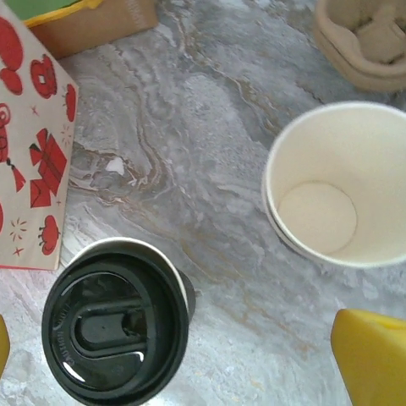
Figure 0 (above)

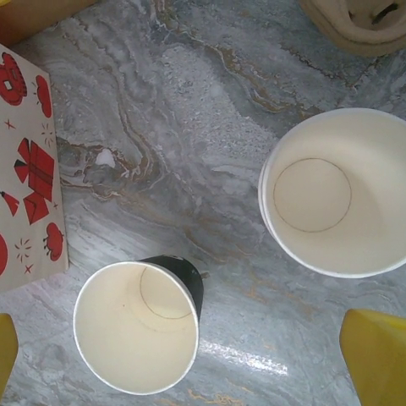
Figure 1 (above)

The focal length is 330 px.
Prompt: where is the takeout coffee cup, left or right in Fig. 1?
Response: right

